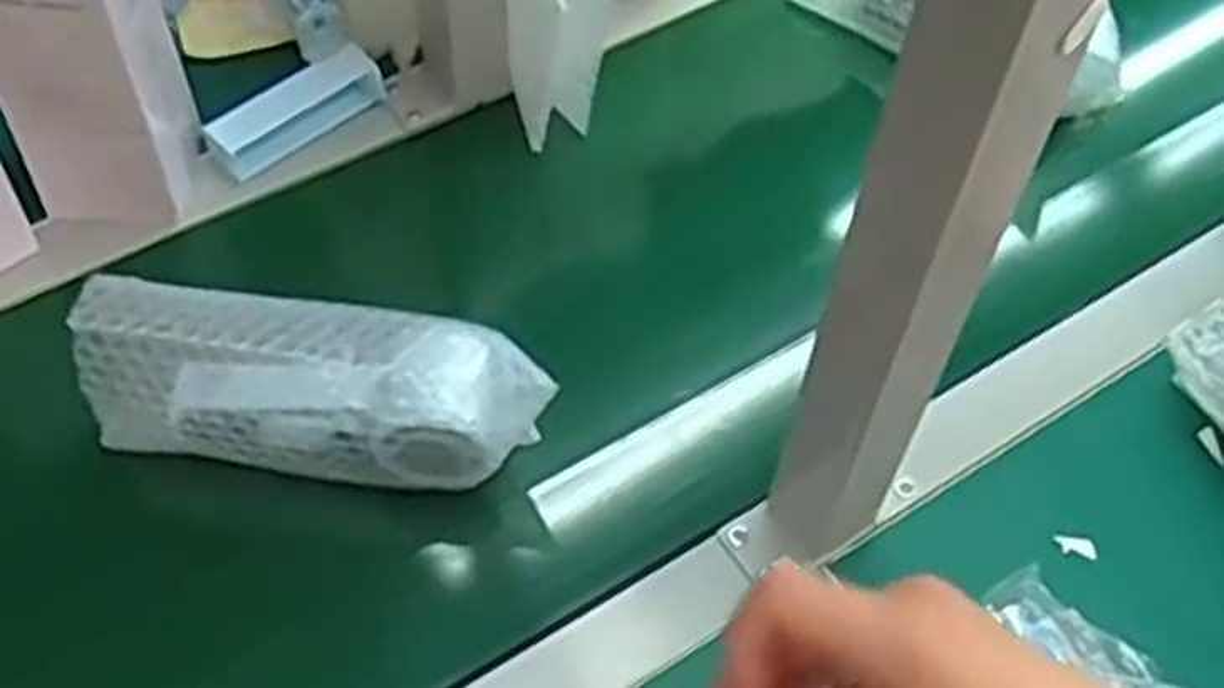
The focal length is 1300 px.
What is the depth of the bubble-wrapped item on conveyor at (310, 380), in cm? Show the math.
Edges: (68, 327), (558, 389)
True size: about 23.1 cm
Apparent size = sqrt((558 - 68)^2 + (389 - 327)^2) = 494 px
Distance from the camera = focal length * true size / apparent size = 1300 * 23.1 / 494 = 60.8 cm
